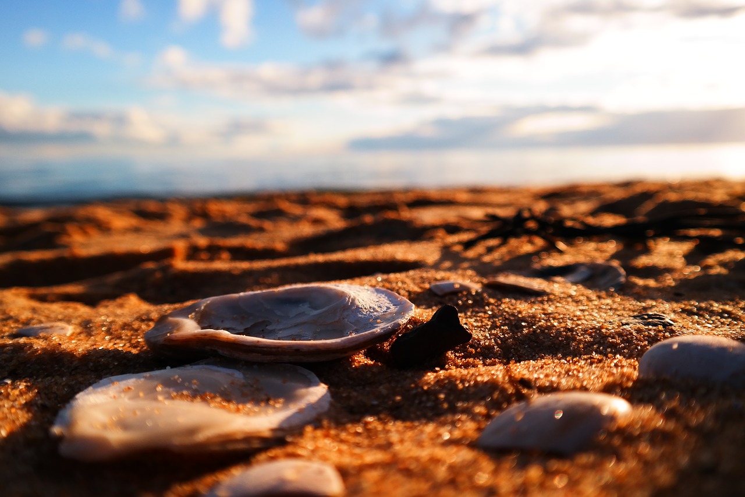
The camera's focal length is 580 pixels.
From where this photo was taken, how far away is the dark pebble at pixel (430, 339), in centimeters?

15.5 centimeters.

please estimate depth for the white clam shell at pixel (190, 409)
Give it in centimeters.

12.2 centimeters.

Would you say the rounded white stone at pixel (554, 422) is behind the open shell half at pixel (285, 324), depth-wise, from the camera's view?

Nope.

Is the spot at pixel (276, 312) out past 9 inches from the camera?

Nope.

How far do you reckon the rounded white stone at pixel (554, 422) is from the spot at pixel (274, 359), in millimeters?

69 millimeters.

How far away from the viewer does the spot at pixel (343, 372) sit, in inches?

5.9 inches.

